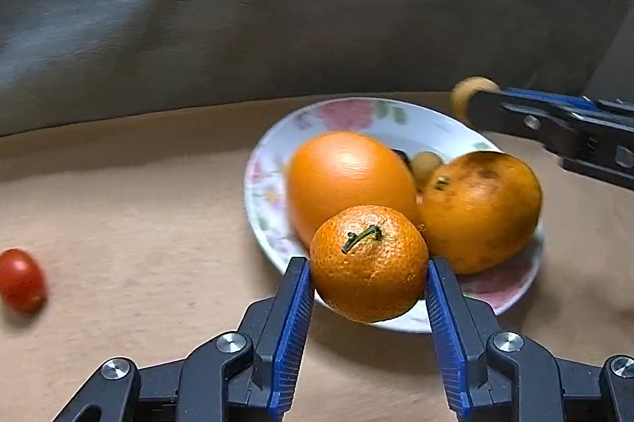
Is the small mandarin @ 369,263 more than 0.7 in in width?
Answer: yes
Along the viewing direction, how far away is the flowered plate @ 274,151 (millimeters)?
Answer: 232 mm from the camera.
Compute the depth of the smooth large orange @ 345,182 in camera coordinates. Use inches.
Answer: The camera is 7.1 in from the smooth large orange @ 345,182.
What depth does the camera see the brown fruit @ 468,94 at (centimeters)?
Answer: Looks like 19.0 cm.
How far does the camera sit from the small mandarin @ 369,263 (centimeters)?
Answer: Approximately 10.5 cm.
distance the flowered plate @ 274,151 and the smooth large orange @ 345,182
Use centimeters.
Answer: Just about 7.2 cm.
